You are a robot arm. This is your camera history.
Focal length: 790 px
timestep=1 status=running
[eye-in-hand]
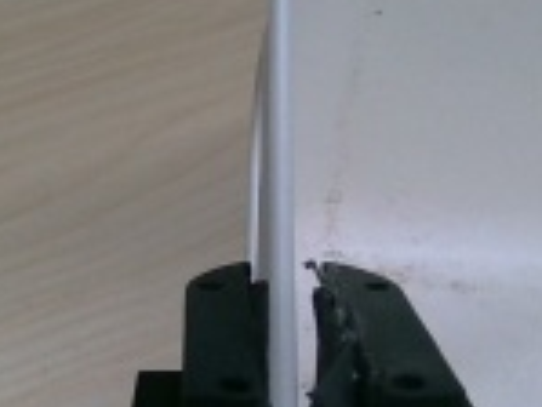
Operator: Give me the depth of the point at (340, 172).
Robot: It's roughly 22.7 centimeters from the lens.
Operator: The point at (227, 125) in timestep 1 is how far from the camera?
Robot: Estimated at 29.7 centimeters.
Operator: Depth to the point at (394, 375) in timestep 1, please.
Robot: 7.9 centimeters from the camera.
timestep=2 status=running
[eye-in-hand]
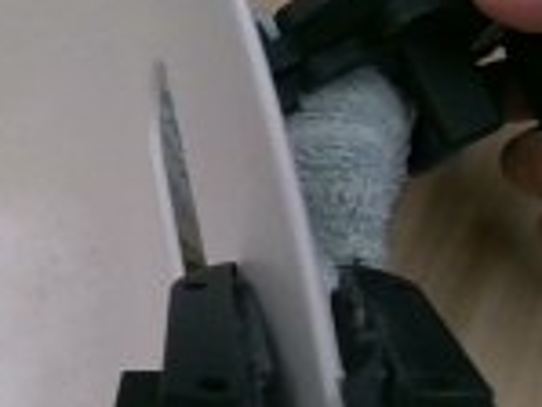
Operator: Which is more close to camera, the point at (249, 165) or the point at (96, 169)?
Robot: The nearer one is the point at (249, 165).
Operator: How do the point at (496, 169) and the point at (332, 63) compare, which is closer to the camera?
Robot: The closer one is the point at (332, 63).
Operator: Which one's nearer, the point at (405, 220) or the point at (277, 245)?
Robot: the point at (277, 245)
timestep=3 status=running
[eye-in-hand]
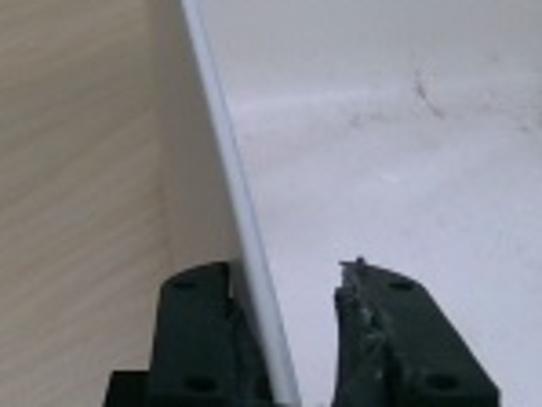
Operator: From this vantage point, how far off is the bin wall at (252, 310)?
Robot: Its depth is about 9.7 centimeters.
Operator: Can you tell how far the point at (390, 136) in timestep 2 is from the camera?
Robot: Depth: 19.0 centimeters.
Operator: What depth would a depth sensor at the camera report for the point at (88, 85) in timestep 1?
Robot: Around 30.3 centimeters.
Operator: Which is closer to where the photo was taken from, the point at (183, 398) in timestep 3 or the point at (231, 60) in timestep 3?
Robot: The point at (183, 398) in timestep 3 is closer to the camera.
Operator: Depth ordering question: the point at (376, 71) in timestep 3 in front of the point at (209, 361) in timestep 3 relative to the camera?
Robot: no
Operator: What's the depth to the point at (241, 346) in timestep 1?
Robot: Looks like 8.8 centimeters.
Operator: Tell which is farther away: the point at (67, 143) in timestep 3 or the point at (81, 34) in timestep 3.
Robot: The point at (81, 34) in timestep 3 lies farther out.
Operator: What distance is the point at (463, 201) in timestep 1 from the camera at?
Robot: 23.7 centimeters.
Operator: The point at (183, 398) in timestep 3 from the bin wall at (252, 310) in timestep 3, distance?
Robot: About 2.3 centimeters apart.
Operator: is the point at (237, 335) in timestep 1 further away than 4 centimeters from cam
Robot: yes
